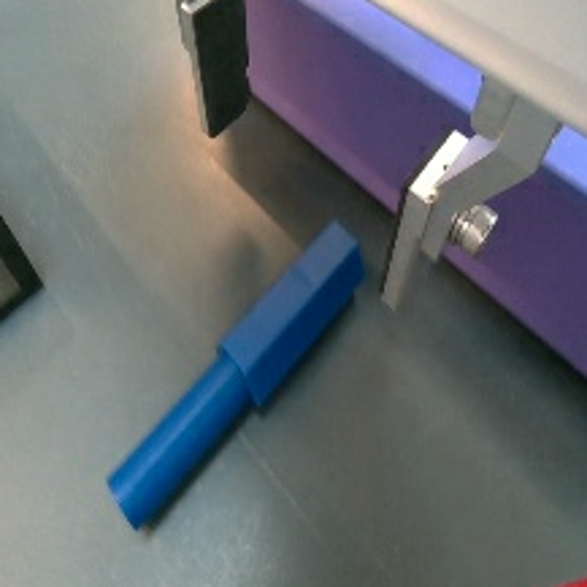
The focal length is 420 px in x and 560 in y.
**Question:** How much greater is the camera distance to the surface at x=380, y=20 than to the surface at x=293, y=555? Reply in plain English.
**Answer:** How much farther the surface at x=380, y=20 is than the surface at x=293, y=555 from the camera: 1.0 inches.

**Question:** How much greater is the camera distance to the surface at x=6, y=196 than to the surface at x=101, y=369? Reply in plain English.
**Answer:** How much farther the surface at x=6, y=196 is than the surface at x=101, y=369 from the camera: 1.3 inches.

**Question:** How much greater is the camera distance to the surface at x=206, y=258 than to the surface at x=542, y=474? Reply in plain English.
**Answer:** How much farther the surface at x=206, y=258 is than the surface at x=542, y=474 from the camera: 1.3 inches.

